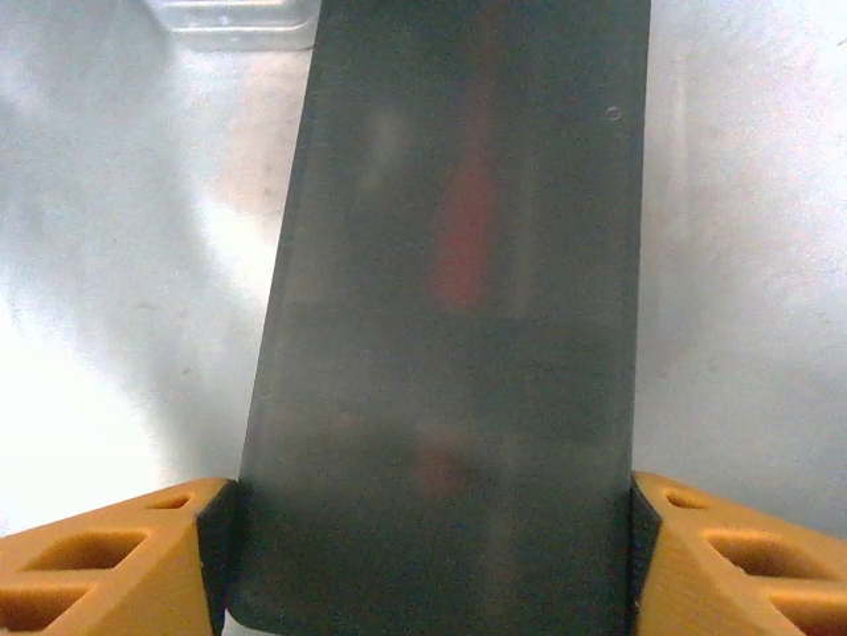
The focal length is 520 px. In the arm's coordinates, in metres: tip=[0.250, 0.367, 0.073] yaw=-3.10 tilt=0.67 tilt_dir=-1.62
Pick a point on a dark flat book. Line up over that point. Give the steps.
Dark flat book: at (450, 265)
Spot straight below the gripper: (431, 513)
Gap right in the image ≈ 0.004 m
Gap up in the image ≈ 0.044 m
Image right, in the arm's axes = (cos(yaw), sin(yaw)) = (cos(-3.10), sin(-3.10)) = (-0.999, -0.042)
Image up, in the arm's axes = (-sin(yaw), cos(yaw)) = (0.042, -0.999)
Move = gap right × image right + gap up × image up = 0.004 × (-0.999, -0.042) + 0.044 × (0.042, -0.999) = (-0.002, -0.044) m
Goal = tip + move = (0.250, 0.367) + (-0.002, -0.044) = (0.248, 0.323) m
Distance to move = √((-0.002)² + (-0.044)²) = 0.044 m
Lined up before moving (within 0.02 m)? 0.044 ≥ 0.02, so no
